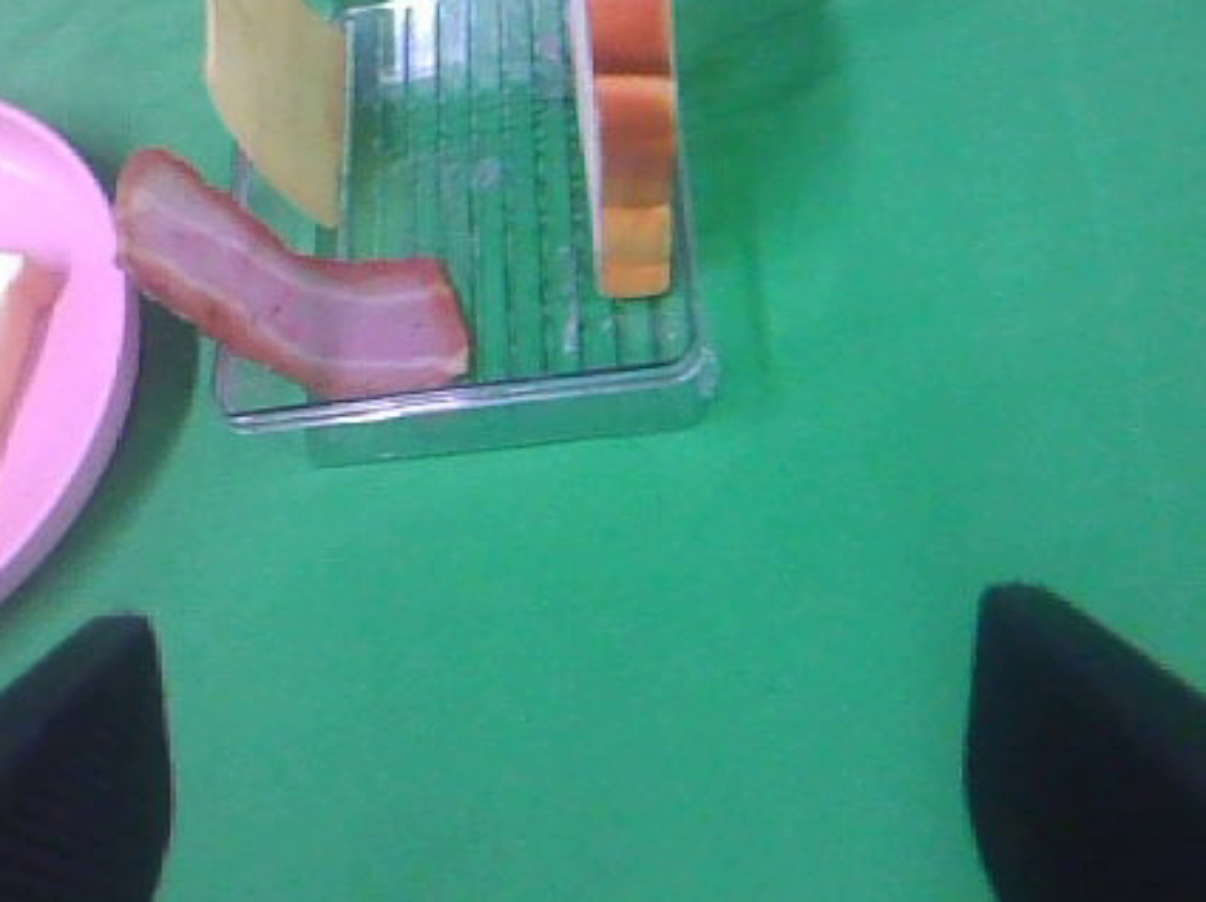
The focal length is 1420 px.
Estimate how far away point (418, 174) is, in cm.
45.9
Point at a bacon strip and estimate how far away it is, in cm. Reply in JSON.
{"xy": [356, 327], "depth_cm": 41.9}
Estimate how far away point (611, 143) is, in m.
0.352
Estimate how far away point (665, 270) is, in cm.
40.7
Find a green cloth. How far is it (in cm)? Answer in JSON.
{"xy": [568, 738], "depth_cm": 36.9}
